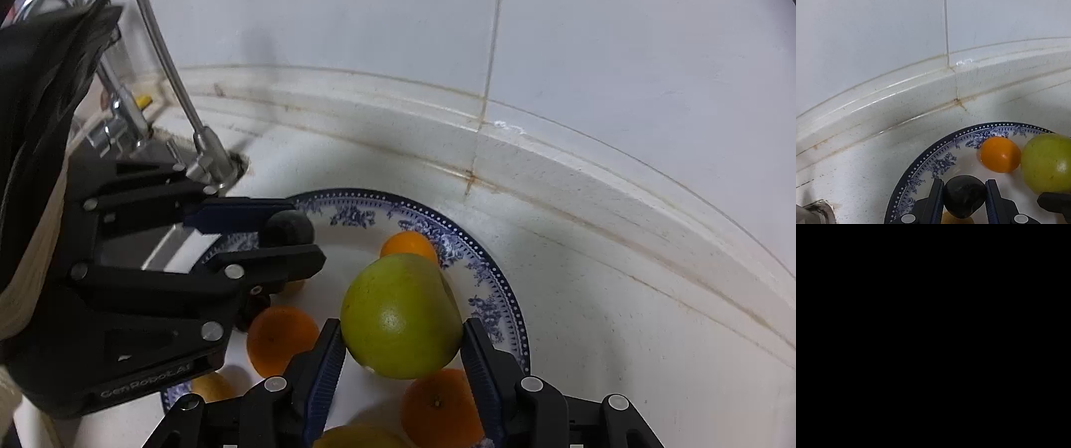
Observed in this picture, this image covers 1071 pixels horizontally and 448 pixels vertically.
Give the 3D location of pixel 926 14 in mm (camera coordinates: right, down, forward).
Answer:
(-10, -96, 163)

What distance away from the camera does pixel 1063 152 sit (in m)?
0.093

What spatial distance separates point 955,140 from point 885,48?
0.378 feet

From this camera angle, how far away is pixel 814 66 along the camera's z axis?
5.92 inches

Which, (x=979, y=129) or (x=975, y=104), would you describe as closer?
(x=979, y=129)

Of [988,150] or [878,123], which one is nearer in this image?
[988,150]

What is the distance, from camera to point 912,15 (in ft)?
0.523

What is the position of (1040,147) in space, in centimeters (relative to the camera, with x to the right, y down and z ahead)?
(6.9, 2.2, 10.3)

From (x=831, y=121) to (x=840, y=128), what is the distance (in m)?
0.014

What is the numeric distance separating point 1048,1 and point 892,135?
273 mm

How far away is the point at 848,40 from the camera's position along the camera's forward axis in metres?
0.151

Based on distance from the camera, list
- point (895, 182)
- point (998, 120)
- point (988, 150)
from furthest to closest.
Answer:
point (998, 120) → point (895, 182) → point (988, 150)

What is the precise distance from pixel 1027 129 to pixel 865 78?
17.9 cm

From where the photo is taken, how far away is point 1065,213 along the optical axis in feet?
0.251

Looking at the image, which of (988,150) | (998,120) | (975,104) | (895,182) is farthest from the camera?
(975,104)

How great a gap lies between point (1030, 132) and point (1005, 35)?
12.7 cm

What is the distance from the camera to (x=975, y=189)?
0.326ft

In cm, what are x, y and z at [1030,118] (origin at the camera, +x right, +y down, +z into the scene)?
(11.8, 0.6, 20.4)

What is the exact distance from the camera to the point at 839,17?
5.23 inches

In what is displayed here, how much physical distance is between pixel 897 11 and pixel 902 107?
0.107 meters

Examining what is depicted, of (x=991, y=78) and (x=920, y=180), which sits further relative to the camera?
(x=991, y=78)

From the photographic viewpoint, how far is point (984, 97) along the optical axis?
0.238 metres

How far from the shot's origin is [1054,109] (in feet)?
0.689
